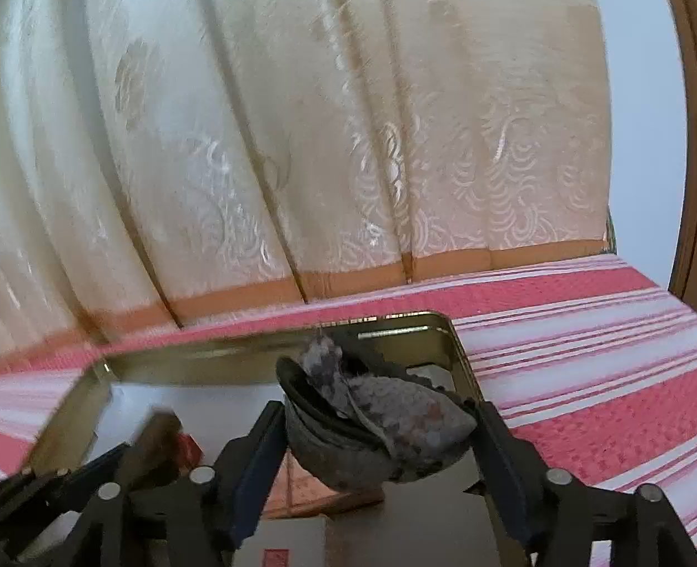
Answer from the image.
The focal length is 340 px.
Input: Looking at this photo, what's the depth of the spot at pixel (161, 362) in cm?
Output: 23.7 centimeters.
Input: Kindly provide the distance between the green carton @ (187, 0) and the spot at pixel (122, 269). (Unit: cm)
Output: Green carton not found.
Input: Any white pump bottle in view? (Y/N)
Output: N.
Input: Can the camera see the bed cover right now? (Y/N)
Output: Y.
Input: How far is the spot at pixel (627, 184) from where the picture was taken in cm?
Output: 35.8 centimeters.
